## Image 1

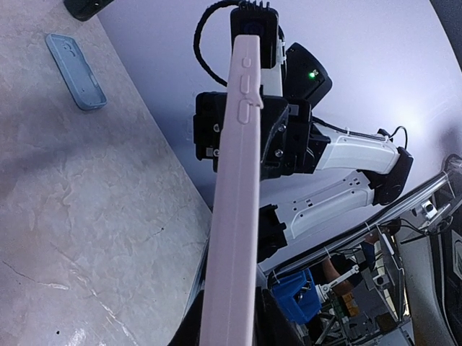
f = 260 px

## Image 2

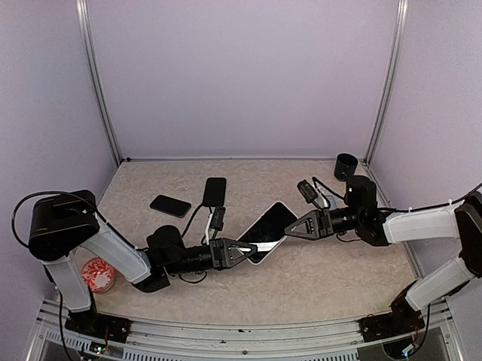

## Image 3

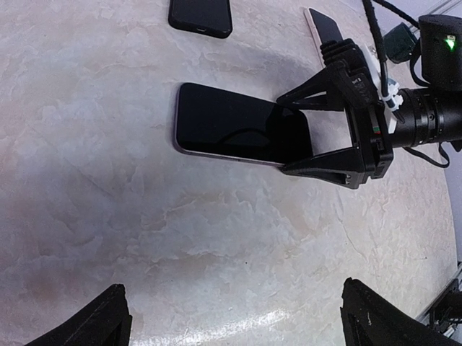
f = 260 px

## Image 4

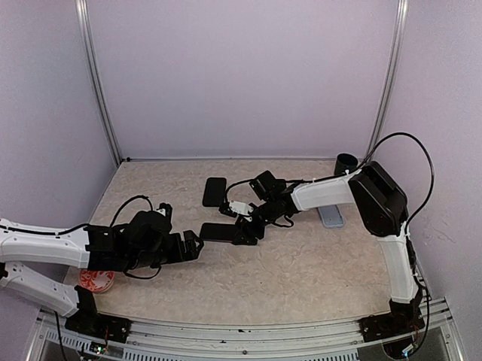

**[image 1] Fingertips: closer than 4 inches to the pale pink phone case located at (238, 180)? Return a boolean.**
True

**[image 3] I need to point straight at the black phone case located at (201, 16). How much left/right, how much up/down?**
1.4 inches to the left and 5.4 inches up.

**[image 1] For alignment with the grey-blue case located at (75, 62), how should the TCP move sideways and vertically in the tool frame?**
10.2 inches to the left and 4.1 inches up.

